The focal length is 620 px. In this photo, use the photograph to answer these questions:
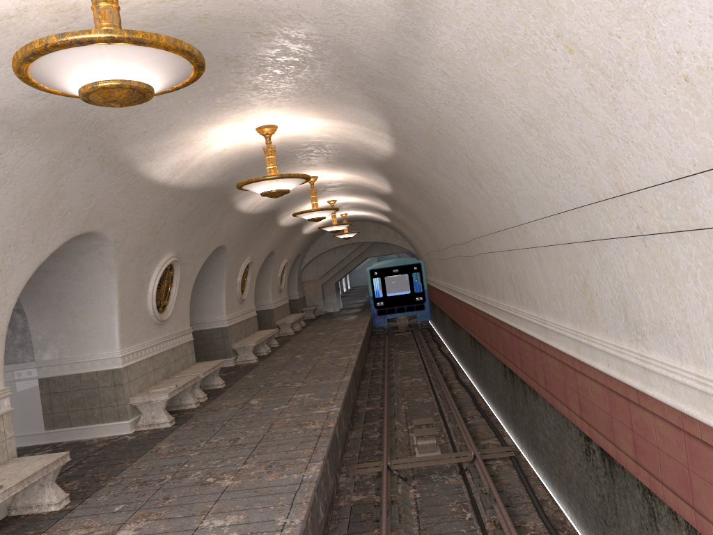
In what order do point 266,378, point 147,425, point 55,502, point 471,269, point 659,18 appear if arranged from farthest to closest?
point 266,378 → point 471,269 → point 147,425 → point 55,502 → point 659,18

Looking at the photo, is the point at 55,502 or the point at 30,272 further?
the point at 30,272

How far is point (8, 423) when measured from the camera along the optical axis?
6.37 m

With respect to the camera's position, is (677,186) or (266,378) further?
(266,378)

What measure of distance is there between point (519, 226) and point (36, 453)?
722 centimetres

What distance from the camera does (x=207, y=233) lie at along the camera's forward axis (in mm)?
12097

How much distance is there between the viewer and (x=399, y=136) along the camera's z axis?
24.3ft

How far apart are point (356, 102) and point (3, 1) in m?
3.60

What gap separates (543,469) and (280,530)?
13.7 ft

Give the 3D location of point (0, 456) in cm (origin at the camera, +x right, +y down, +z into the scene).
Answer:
(-356, 189, 617)

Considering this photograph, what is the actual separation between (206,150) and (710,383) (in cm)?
701

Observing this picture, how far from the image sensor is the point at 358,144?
9.14 m

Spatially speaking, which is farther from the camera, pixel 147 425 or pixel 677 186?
pixel 147 425

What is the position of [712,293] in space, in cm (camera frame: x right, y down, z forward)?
(162, 12, 280)

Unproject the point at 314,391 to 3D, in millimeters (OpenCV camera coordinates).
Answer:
(-710, 2095, 10409)

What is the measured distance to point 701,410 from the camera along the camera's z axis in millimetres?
3137

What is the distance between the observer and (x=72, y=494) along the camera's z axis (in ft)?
21.4

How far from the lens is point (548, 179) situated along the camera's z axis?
14.4 ft

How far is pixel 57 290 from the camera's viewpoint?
29.3 ft

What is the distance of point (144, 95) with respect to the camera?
11.4 ft

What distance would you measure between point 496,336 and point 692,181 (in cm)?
706

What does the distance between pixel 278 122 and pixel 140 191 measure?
2.04m

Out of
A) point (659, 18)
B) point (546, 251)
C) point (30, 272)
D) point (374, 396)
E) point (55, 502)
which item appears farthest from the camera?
point (374, 396)
